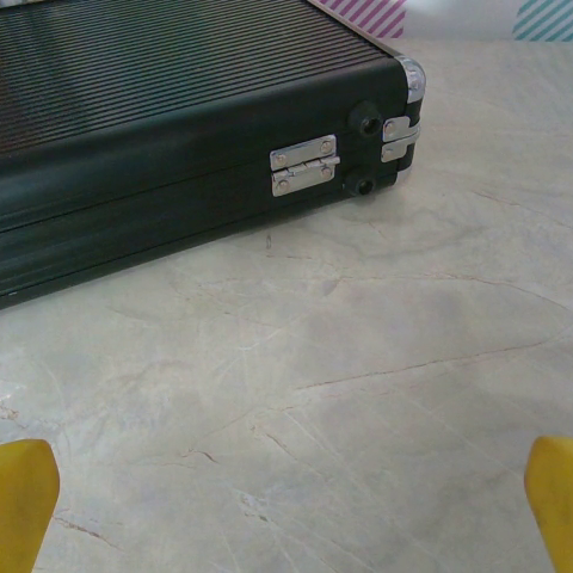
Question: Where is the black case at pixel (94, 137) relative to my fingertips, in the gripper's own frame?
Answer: left: 7.3 cm; up: 4.6 cm; forward: 11.6 cm

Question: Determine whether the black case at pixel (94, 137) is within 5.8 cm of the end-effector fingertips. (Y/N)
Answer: N

